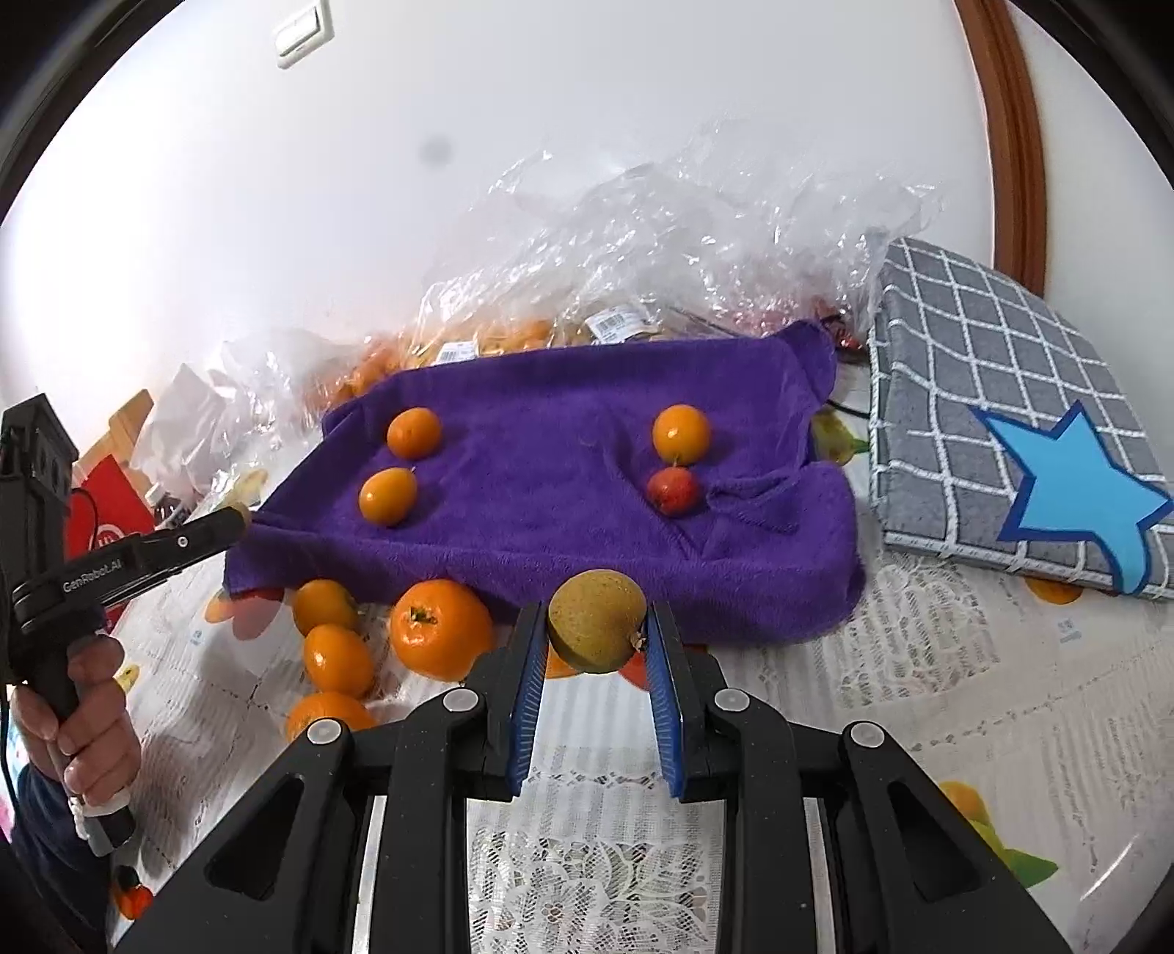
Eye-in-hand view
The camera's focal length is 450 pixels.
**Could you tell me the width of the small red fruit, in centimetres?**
approximately 2.4 cm

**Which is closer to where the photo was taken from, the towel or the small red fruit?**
the small red fruit

